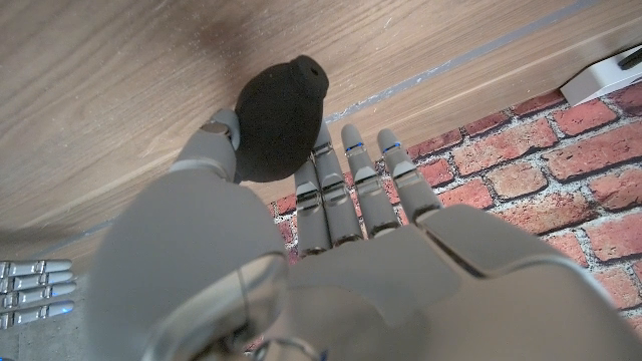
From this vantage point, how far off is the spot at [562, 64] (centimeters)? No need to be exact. 37 cm
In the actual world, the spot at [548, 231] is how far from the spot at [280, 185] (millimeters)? 517 mm
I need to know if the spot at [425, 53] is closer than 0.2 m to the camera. No
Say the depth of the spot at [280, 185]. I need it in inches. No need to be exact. 19 in
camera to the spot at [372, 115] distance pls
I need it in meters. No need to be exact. 0.32 m
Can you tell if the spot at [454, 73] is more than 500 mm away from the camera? No
